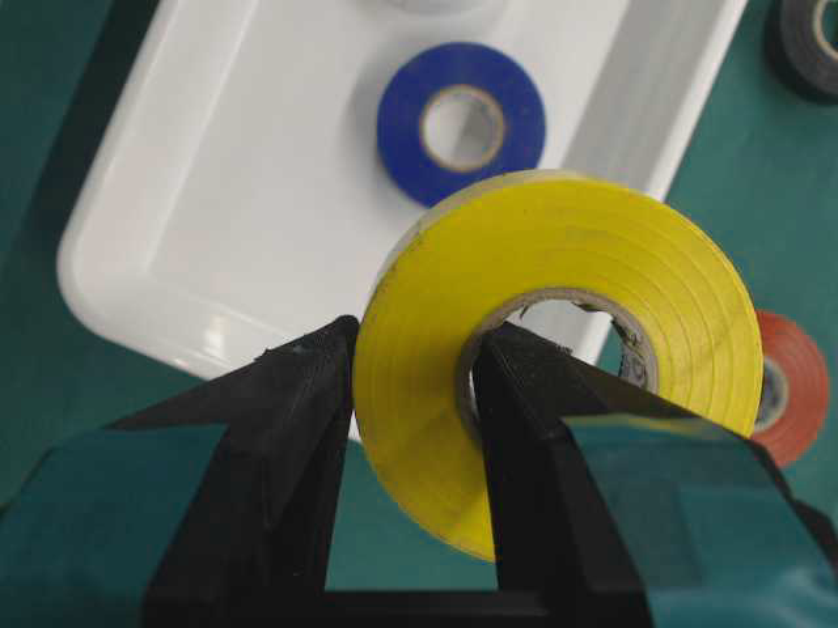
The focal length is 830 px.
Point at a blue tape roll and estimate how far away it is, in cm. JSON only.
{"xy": [475, 66], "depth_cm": 36.8}
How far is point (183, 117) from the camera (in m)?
0.376
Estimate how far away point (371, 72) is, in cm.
38.9
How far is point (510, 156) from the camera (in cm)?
37.0
